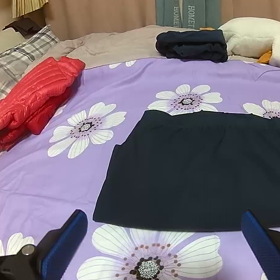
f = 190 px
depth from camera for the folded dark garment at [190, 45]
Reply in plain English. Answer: That's 69.7 cm.
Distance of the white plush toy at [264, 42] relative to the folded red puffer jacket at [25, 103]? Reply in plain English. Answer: It comes to 102.1 cm.
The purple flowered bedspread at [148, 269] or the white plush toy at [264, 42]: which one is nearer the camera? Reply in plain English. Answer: Going with the purple flowered bedspread.
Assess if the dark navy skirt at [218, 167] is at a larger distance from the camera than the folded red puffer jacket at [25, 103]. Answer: No
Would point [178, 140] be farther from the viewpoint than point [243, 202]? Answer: Yes
